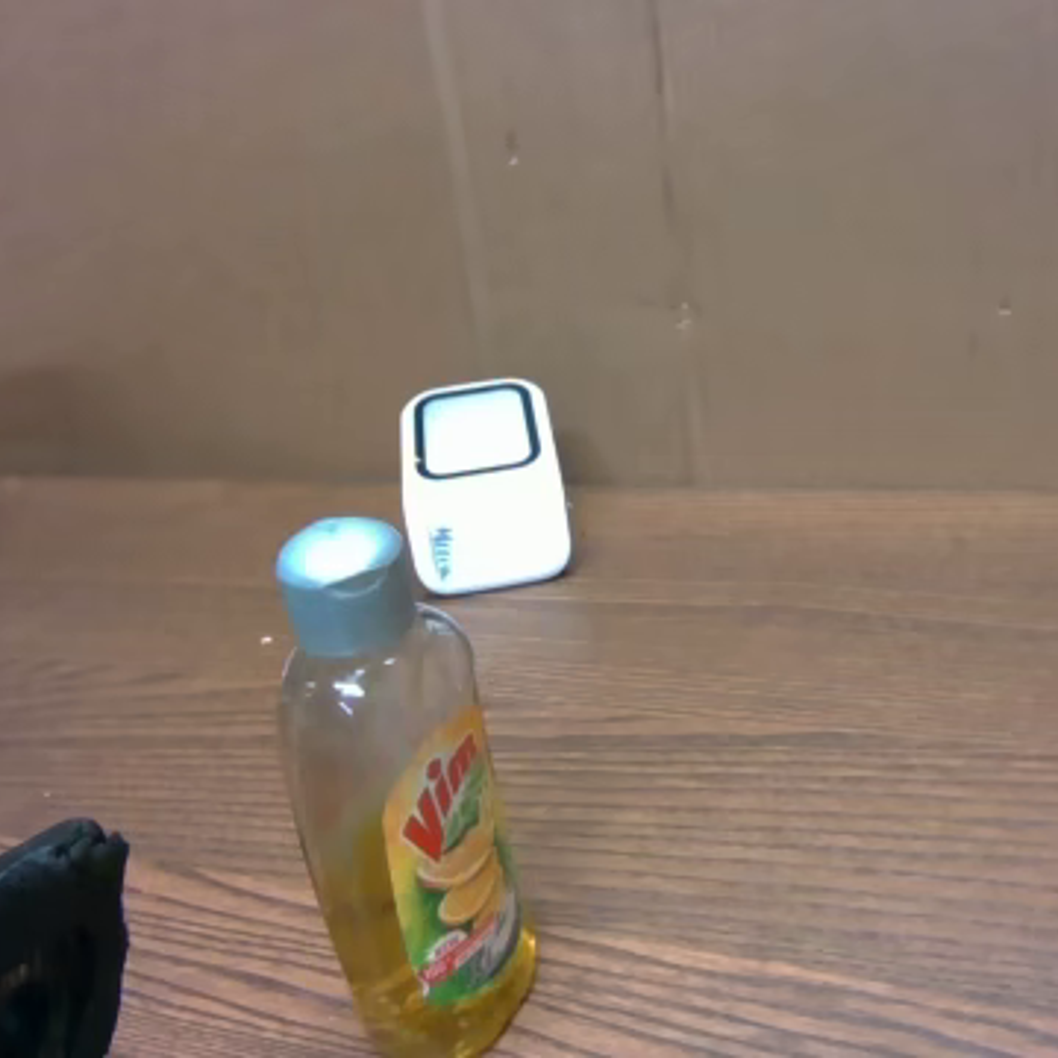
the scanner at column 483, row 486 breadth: 90 millimeters
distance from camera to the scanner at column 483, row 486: 534 millimeters
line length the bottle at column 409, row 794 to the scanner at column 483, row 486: 306 millimeters
